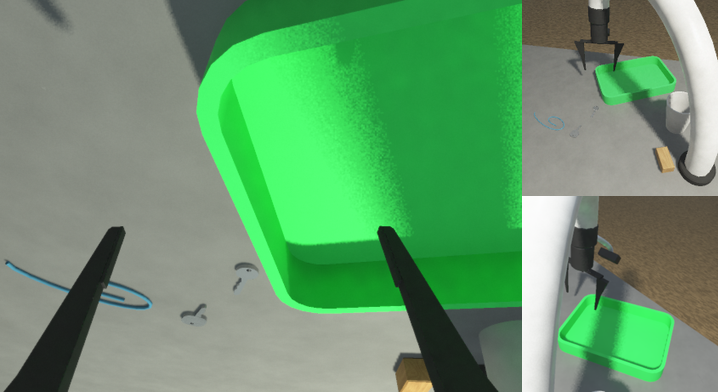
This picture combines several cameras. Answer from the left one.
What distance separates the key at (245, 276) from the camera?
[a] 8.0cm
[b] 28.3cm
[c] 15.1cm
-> b
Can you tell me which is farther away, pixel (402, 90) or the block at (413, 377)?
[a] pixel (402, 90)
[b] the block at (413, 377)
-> b
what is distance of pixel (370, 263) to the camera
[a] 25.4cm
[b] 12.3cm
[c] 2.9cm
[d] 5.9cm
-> a
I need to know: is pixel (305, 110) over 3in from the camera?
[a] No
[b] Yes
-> b
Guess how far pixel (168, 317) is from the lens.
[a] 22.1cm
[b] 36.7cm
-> b
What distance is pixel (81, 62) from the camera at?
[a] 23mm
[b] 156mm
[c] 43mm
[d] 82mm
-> b
